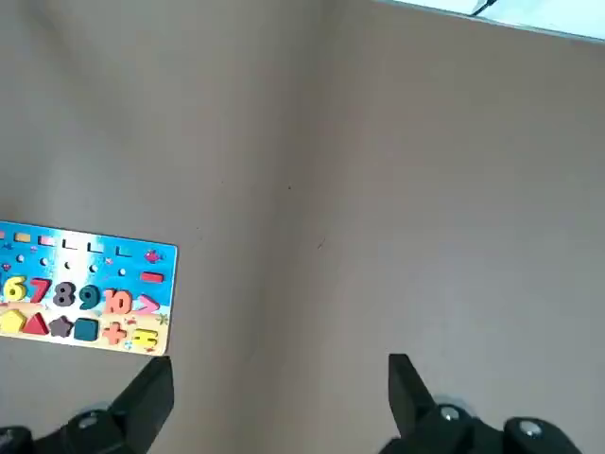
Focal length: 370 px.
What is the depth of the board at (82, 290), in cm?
58.8
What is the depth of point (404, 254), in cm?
58.0
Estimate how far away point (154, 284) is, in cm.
57.1
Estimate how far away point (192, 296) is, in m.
0.578
